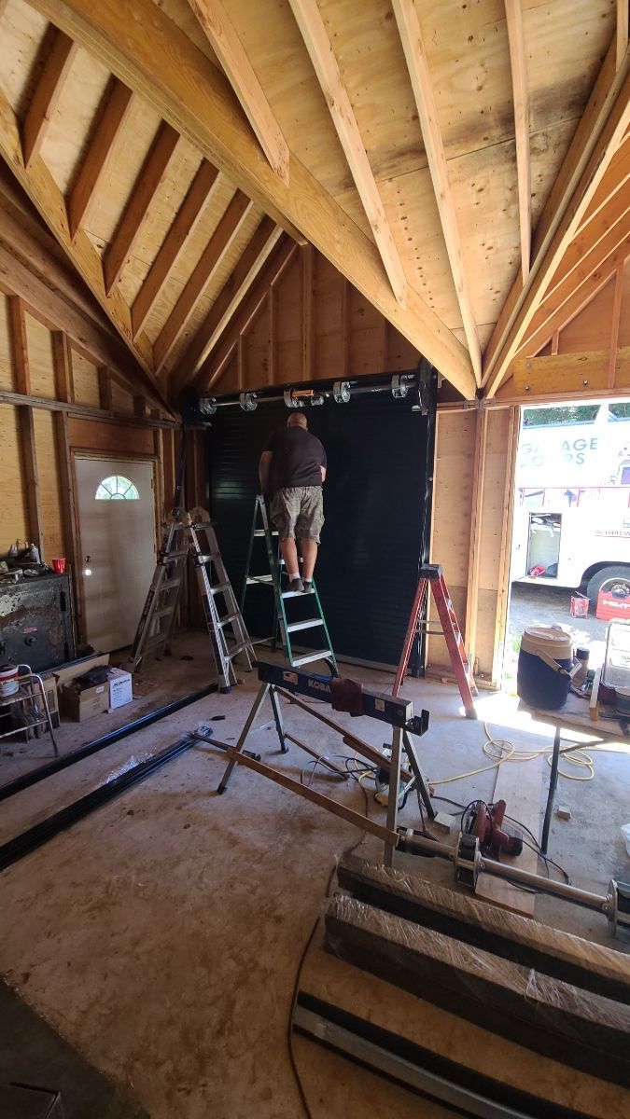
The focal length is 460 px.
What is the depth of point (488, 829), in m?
2.152
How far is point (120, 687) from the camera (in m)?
3.752
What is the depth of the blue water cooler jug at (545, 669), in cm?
216.0
